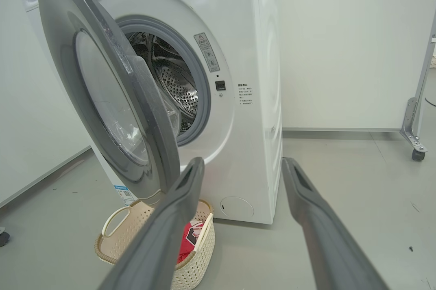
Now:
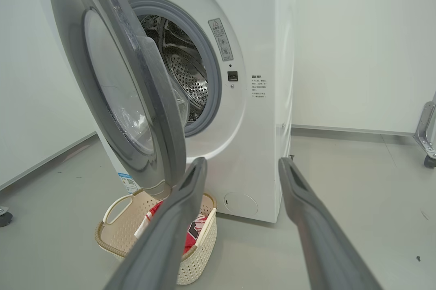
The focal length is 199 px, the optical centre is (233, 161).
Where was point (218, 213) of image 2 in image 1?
[215, 219]
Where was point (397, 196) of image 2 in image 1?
[388, 190]
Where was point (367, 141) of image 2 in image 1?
[356, 139]
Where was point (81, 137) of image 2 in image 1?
[75, 152]
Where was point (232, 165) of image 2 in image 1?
[226, 170]
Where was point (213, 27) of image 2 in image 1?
[199, 41]
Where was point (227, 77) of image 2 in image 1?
[216, 86]
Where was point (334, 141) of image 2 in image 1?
[325, 142]
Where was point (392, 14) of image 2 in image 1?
[369, 17]
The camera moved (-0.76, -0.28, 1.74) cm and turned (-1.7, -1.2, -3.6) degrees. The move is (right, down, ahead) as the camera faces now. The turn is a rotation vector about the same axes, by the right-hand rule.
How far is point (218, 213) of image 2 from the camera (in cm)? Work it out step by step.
Same point in image 1: (215, 219)
Lens distortion: small
Corrected for the turn = (215, 219) rotated by (1.7, 1.2, 3.6) degrees = (216, 211)
Shift in x = 216 - 218 = -2 px, too small to triangulate
Depth by eye ≈ 69.3 cm
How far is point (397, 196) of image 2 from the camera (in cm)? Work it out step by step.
Same point in image 1: (388, 190)
Lens distortion: too large to triangulate
Depth by eye ≈ 66.6 cm
